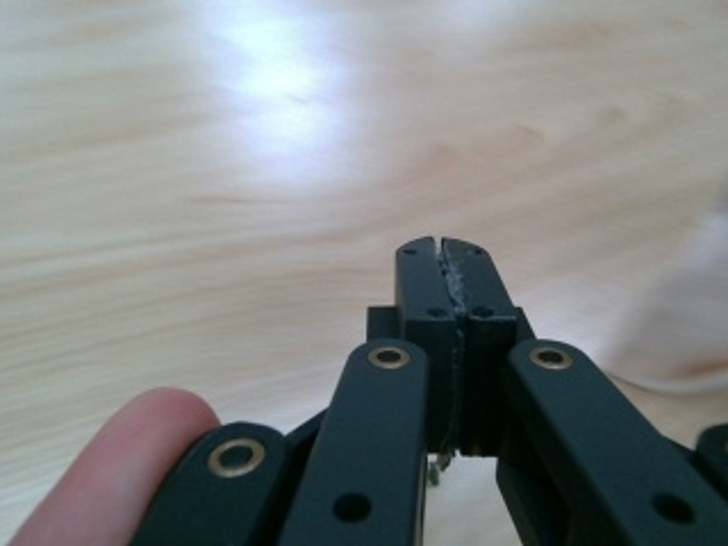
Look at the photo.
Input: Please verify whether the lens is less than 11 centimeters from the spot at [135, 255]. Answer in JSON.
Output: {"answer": false}
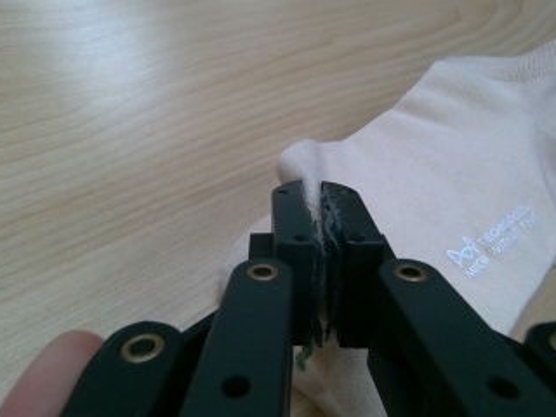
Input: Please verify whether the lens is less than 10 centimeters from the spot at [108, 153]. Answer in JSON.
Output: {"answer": false}
